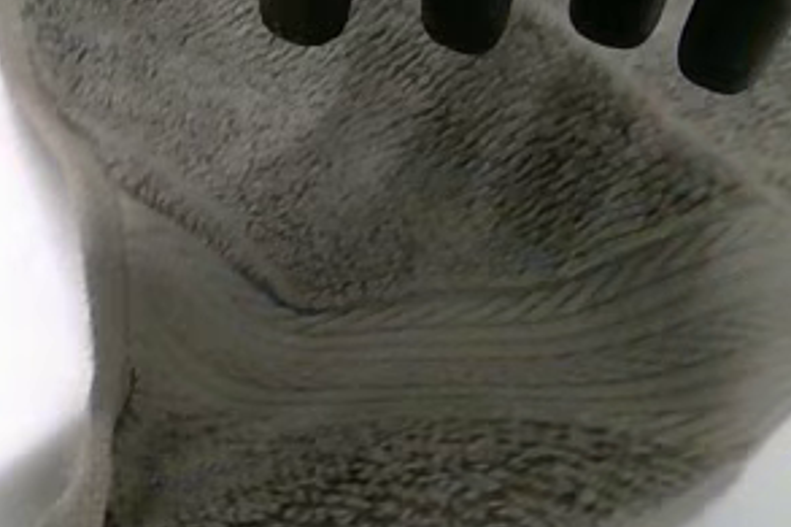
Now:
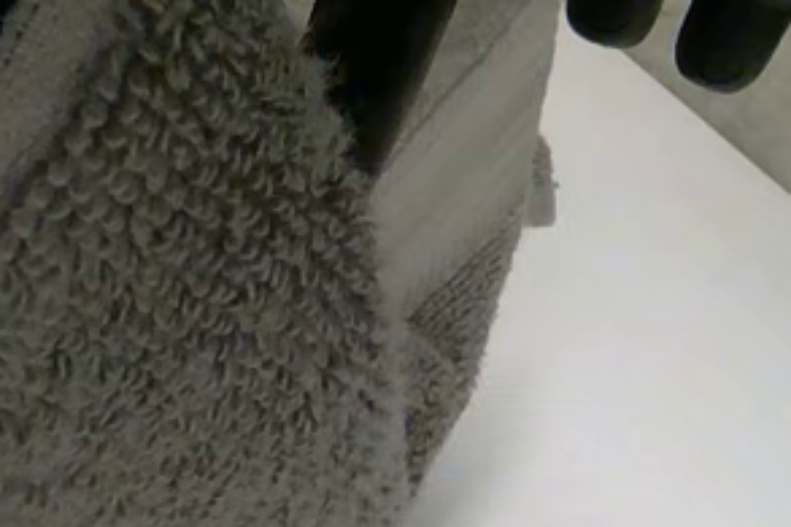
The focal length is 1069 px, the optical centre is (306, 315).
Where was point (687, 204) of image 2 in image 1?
out of view
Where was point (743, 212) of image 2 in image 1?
out of view
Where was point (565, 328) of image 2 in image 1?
out of view
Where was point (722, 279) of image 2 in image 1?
out of view
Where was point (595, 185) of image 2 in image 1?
out of view
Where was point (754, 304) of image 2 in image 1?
out of view
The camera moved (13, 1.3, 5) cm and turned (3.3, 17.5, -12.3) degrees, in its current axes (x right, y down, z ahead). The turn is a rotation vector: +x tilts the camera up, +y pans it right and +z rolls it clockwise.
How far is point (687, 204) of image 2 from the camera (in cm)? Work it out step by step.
In image 1: out of view, so can't triangulate
Depth ≈ 52.6 cm
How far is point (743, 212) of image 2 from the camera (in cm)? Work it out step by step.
In image 1: out of view, so can't triangulate
Depth ≈ 56.5 cm
